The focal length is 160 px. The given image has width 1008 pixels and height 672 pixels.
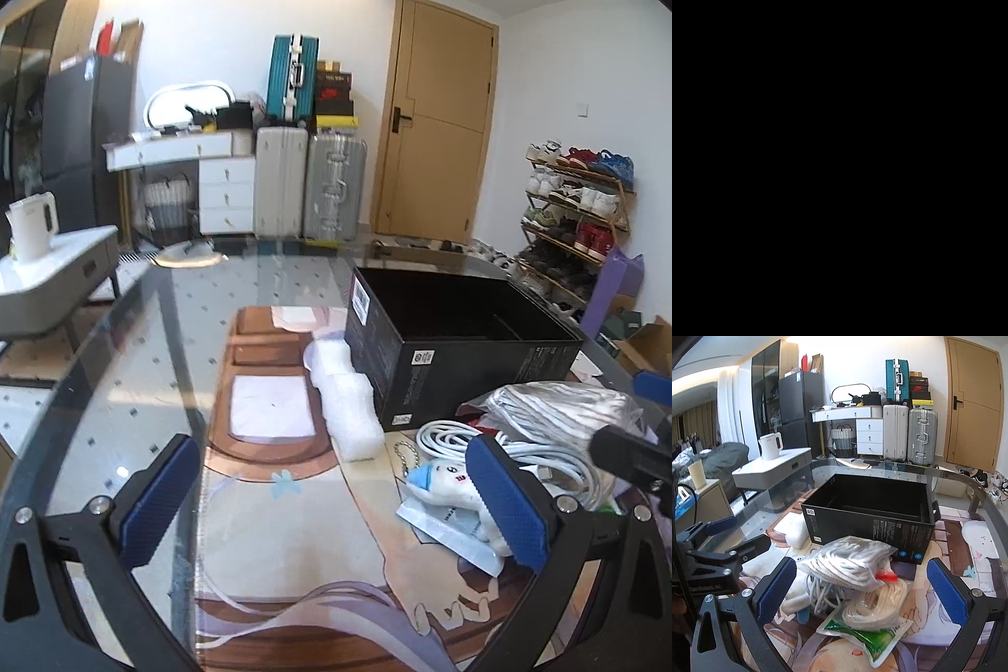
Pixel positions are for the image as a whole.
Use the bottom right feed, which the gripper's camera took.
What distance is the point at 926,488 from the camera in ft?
0.758

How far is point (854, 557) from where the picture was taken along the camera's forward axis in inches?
4.73

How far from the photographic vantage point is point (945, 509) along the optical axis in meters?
0.293

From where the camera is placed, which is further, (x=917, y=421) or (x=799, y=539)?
(x=917, y=421)

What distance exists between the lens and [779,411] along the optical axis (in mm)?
2116

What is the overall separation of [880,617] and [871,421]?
2013 mm

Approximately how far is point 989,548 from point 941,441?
2.268 m

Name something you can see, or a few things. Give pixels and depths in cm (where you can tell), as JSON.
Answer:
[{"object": "black box", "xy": [875, 514]}, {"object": "bagged white rope", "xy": [851, 564]}, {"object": "green pouch", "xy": [867, 638], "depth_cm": 10.6}, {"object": "grey-white cable", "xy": [819, 592]}]

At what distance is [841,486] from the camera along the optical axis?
0.302 m

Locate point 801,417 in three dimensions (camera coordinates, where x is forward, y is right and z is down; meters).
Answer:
(2.015, -0.592, -1.254)

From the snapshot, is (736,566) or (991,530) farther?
(991,530)

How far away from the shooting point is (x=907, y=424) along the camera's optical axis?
1.561 m

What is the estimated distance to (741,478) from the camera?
3.765ft

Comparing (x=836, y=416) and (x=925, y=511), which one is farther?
(x=836, y=416)

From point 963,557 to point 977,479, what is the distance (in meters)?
1.727

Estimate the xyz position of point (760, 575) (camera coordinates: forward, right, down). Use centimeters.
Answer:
(20.3, -12.5, 10.5)

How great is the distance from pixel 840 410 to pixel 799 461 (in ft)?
3.435

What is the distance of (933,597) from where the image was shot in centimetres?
14.4
